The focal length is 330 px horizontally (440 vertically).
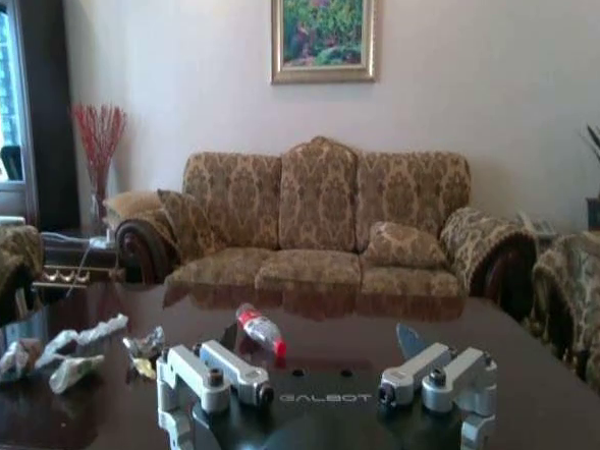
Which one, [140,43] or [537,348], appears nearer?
[537,348]

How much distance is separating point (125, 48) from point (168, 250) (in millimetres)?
1620

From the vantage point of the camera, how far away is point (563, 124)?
2.304 meters

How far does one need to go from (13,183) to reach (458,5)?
11.489 feet

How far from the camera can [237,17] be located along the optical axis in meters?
2.574

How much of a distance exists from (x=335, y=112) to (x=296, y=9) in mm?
647

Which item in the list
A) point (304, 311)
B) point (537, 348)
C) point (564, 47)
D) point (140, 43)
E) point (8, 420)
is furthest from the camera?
point (140, 43)

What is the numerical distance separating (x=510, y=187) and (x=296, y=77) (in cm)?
168.3

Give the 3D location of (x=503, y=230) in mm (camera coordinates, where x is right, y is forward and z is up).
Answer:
(968, 1575, -20)

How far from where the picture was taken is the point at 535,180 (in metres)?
2.360

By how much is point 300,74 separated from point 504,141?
5.036ft

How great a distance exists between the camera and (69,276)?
2069 mm

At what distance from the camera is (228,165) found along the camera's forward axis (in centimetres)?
242.4

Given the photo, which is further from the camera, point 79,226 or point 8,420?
point 79,226

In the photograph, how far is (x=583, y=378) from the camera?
127.9 centimetres

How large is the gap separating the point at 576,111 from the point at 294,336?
2469mm

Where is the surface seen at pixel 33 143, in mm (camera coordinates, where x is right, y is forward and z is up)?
(-2042, 2495, 470)

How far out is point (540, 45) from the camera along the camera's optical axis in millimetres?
2285

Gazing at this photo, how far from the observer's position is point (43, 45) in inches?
101.05

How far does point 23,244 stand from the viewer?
150.6cm

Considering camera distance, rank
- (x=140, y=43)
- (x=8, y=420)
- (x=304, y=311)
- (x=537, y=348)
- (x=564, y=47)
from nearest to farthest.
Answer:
(x=8, y=420)
(x=537, y=348)
(x=304, y=311)
(x=564, y=47)
(x=140, y=43)

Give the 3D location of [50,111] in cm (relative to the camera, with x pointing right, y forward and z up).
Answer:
(-201.8, 263.8, 68.8)

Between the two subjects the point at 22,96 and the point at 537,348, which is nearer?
the point at 537,348
